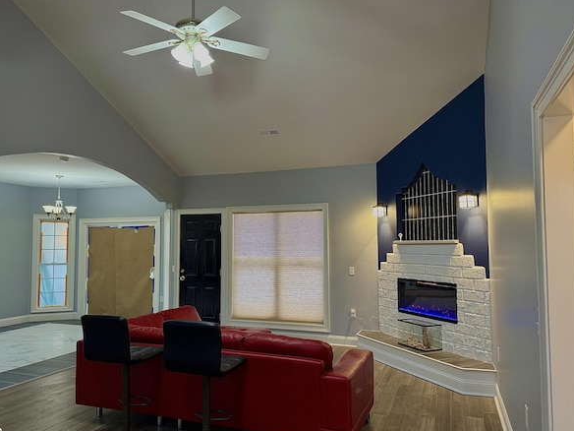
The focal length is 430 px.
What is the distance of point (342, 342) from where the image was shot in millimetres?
6343

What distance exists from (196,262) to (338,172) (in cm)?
287

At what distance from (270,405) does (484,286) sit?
107 inches

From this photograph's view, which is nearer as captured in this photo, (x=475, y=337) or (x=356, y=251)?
(x=475, y=337)

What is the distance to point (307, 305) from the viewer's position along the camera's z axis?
6.66 meters

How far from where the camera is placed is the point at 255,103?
550 cm

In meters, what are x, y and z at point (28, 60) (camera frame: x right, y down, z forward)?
(-2.75, -1.64, 4.49)

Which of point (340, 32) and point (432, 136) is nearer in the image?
point (340, 32)

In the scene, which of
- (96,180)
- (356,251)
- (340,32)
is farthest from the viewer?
(96,180)

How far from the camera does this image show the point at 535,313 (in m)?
2.24

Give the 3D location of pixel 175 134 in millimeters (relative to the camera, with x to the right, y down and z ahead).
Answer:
(-1659, -1205, 6302)

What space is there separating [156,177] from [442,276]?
4.50 m

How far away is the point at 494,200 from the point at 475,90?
4.74 ft

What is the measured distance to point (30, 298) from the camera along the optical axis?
8.56 m

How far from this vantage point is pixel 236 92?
210 inches

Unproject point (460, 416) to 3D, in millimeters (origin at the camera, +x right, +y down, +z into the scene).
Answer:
(1522, 1765, 3742)

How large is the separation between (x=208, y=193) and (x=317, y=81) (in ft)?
10.3

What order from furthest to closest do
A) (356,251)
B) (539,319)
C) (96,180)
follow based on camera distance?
(96,180)
(356,251)
(539,319)

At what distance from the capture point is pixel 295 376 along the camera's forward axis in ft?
10.1

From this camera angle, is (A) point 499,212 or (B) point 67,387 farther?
(B) point 67,387

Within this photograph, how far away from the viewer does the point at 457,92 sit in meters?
4.92

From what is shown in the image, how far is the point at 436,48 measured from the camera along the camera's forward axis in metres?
4.31

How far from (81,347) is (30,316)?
5.89 m
